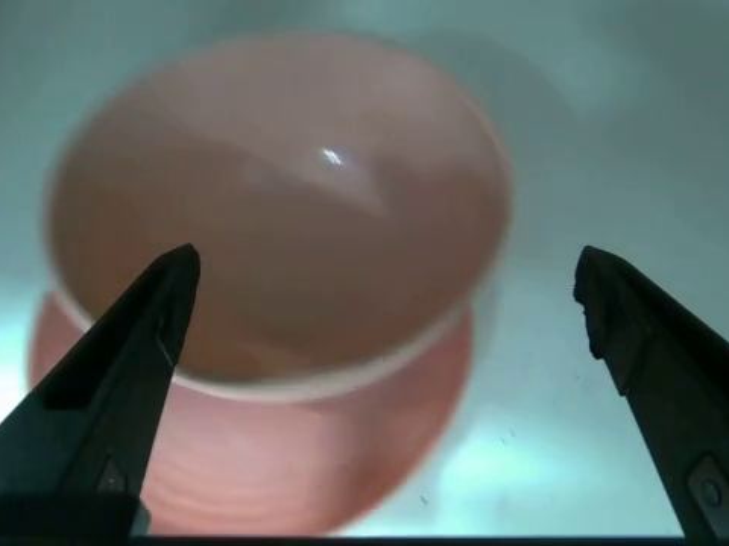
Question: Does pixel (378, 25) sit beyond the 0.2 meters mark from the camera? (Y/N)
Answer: Y

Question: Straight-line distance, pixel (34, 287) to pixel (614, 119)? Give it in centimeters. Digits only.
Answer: 28.6

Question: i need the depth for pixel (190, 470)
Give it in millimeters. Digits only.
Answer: 175

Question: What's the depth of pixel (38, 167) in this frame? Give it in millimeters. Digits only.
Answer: 248

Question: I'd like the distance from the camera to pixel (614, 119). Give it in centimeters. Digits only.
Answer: 24.6

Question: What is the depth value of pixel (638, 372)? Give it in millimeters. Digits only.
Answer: 96

